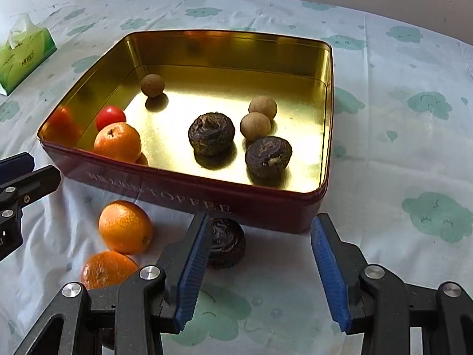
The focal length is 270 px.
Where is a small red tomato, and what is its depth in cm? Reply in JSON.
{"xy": [110, 114], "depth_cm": 22.3}
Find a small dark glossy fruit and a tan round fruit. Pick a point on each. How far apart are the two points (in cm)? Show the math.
Small dark glossy fruit: at (212, 132), depth ≈ 21.0 cm
Tan round fruit: at (256, 126), depth ≈ 22.0 cm
Gap in the image plane ≈ 3.5 cm
Depth gap = 22.0 − 21.0 = 1.0 cm
Straight-line distance = √(gap in the image plane² + depth gap²) = √(3.5² + 1.0²) = 3.6 cm
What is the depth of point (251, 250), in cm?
17.5
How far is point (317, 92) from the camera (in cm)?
27.8
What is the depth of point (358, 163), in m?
0.22
